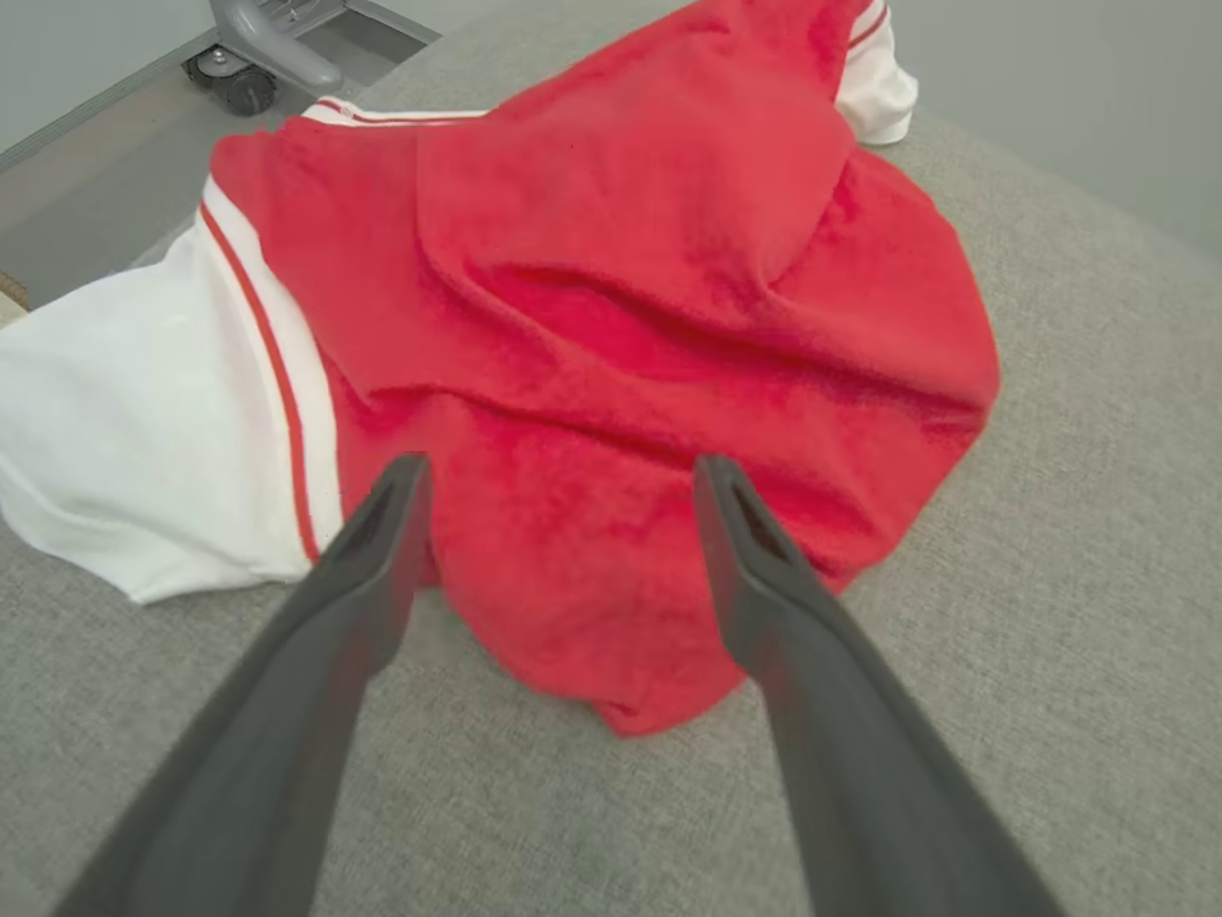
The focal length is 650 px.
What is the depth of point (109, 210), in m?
0.65
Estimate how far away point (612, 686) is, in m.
0.13
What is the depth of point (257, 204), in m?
0.20
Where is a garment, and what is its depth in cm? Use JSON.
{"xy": [624, 288], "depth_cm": 15.4}
